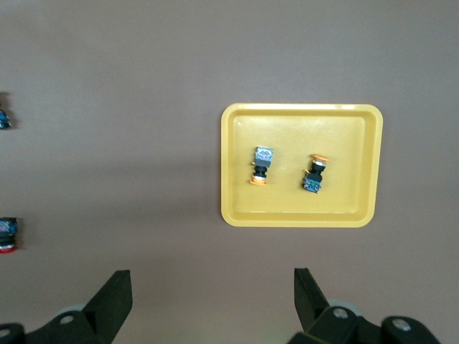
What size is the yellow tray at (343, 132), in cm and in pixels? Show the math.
True size ≈ 33.0 cm
Edge pixels: (221, 164), (378, 166)
Size in pixels = sqrt((378 - 221)^2 + (166 - 164)^2) = 157 px
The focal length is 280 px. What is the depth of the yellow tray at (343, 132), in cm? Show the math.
Depth = focal length * true size / size in pixels = 280 * 33.0 / 157 = 58.9 cm
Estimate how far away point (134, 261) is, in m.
0.66
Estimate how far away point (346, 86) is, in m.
0.58
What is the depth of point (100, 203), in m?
0.64
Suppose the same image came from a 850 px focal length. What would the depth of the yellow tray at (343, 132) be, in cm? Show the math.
Depth = focal length * true size / size in pixels = 850 * 33.0 / 157 = 178.7 cm
